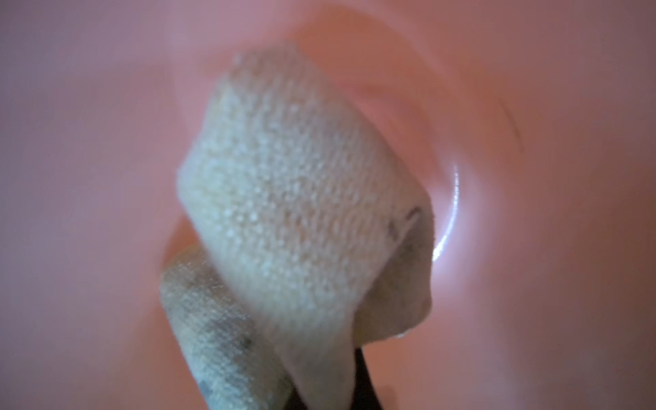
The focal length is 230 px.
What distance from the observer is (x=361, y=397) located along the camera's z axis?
6.2 cm

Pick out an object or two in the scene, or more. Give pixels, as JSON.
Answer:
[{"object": "pink inner wall", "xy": [89, 142]}]

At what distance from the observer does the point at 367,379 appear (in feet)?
0.225
